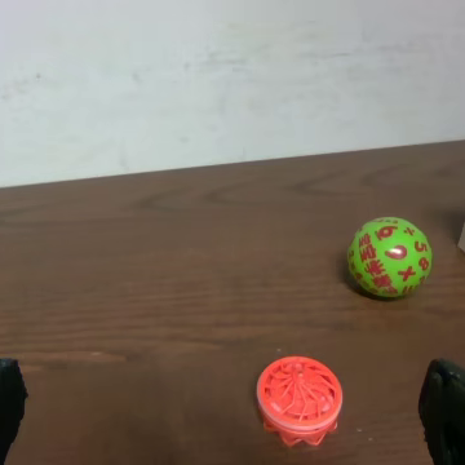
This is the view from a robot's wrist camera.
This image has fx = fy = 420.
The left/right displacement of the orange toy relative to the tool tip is 53 millimeters to the right.
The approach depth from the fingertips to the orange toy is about 121 millimeters.
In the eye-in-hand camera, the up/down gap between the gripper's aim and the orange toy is 128 millimeters down.
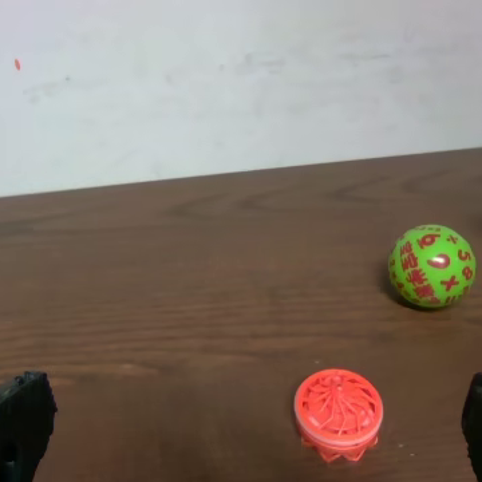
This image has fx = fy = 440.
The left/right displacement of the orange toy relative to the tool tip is 53 millimeters to the right.
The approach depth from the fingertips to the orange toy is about 121 millimeters.
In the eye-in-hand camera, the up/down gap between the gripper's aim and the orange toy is 128 millimeters down.
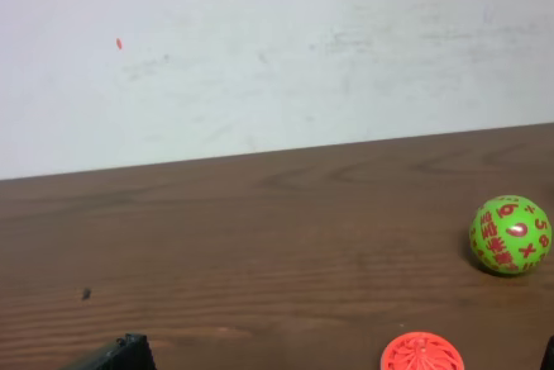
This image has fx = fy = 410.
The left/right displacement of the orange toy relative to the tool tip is 53 millimeters to the right.
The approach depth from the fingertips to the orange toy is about 121 millimeters.
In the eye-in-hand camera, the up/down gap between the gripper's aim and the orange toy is 128 millimeters down.
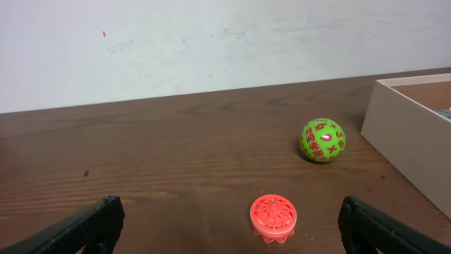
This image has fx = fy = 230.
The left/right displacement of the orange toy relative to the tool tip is 53 millimeters to the right.
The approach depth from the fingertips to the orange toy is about 120 millimeters.
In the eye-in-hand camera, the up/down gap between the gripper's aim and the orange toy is 127 millimeters down.
